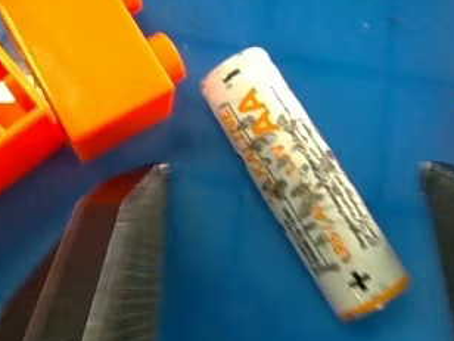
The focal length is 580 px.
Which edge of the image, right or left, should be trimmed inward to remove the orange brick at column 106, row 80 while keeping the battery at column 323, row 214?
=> Left.
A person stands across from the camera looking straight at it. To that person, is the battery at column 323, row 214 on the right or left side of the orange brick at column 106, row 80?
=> Left.
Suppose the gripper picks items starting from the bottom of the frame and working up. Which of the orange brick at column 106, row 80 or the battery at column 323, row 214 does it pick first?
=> The battery.
